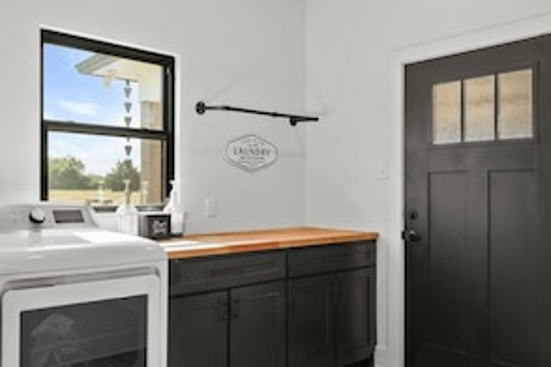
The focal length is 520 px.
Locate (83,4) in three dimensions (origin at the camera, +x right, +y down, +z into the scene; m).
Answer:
(-1.03, -0.95, 2.65)

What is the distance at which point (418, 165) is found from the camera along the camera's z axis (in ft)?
10.7

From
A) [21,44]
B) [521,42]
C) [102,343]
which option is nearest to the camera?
[102,343]

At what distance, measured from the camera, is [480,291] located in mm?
3030

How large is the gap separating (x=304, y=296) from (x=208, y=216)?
777mm

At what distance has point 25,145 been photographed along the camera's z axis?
7.87 ft

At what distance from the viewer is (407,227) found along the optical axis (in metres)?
3.33

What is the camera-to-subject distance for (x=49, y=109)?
257cm

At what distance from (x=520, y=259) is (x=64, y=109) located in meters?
2.53

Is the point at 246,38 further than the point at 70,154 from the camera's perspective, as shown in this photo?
Yes

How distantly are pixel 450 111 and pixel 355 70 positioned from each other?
75cm

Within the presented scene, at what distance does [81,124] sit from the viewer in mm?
2692

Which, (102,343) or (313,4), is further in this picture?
(313,4)

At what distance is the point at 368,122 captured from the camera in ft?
11.5

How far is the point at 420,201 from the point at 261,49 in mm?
1467

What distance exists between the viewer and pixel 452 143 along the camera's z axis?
3146mm

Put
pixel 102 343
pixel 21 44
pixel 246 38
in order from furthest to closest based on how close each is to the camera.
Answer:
pixel 246 38 → pixel 21 44 → pixel 102 343

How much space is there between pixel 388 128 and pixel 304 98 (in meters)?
0.78

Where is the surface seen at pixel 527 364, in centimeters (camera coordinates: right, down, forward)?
(128, 94, 285)

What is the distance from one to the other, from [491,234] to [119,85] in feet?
7.33

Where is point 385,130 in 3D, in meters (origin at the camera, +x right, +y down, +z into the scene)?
(0.67, -0.34, 3.43)

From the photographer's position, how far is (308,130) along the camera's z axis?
3.89 meters
